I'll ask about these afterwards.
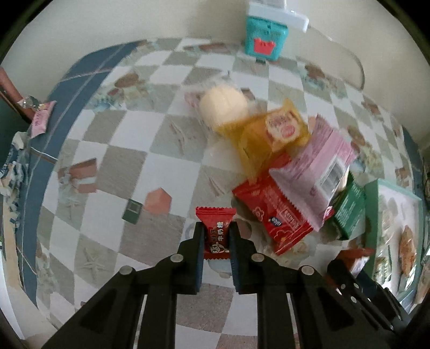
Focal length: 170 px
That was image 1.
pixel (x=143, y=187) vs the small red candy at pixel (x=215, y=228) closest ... The small red candy at pixel (x=215, y=228).
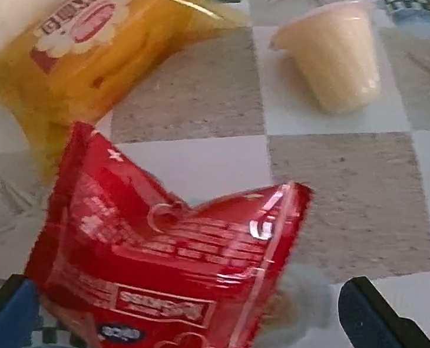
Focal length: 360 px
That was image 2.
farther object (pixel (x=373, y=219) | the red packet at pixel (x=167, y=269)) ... Pixel (x=373, y=219).
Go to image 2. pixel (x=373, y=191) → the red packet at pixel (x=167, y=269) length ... 88 mm.
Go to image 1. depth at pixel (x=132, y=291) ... 52 mm.
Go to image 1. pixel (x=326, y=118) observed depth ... 210 mm.
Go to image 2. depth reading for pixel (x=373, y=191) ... 135 mm.
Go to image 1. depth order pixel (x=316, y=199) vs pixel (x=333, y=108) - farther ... Pixel (x=333, y=108).
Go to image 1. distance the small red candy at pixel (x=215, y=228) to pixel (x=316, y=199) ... 80 mm.
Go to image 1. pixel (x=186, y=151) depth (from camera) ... 185 mm.
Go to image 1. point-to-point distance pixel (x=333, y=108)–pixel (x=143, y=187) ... 333 mm.
